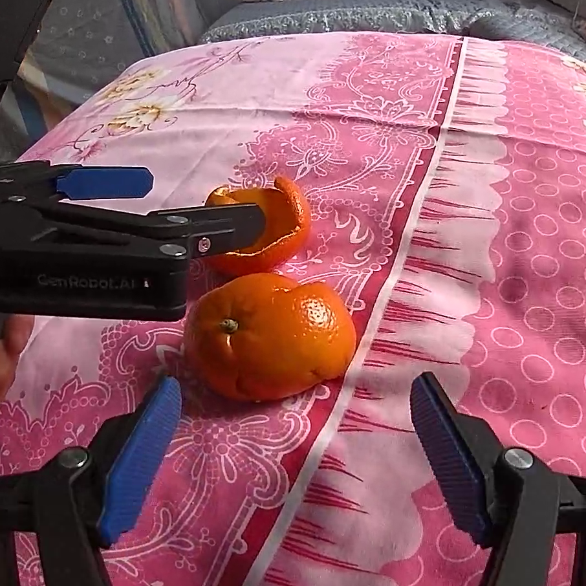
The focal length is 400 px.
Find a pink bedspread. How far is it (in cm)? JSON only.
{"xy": [511, 237], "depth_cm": 18.3}
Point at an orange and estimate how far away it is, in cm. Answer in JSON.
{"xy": [263, 337], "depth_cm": 13.6}
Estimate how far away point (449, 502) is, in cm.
7.9
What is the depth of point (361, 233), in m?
0.21
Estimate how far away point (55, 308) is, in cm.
8.9
